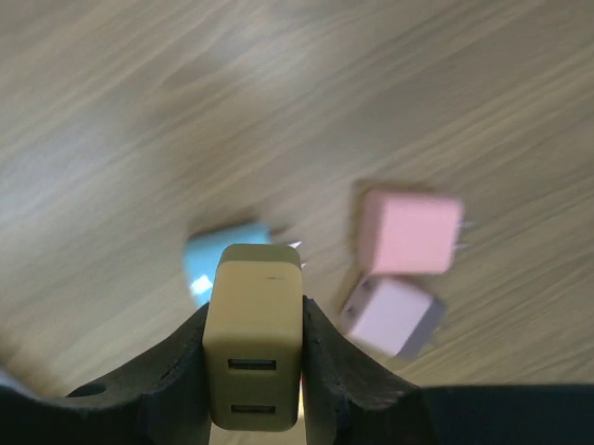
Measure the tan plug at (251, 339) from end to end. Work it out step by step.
Physical span: about 5.6 cm
Endpoints: (247, 431), (257, 243)
Apparent span = sqrt((257 - 247)^2 + (431 - 243)^2) = 188 px
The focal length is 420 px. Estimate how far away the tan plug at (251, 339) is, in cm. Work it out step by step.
Distance = focal length * physical span / apparent span = 420 * 5.6 / 188 = 12.5 cm
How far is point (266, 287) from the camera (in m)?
0.12
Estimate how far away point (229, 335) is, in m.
0.10
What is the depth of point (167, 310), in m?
0.24
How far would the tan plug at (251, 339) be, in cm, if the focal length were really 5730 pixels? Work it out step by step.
Distance = focal length * physical span / apparent span = 5730 * 5.6 / 188 = 170.7 cm
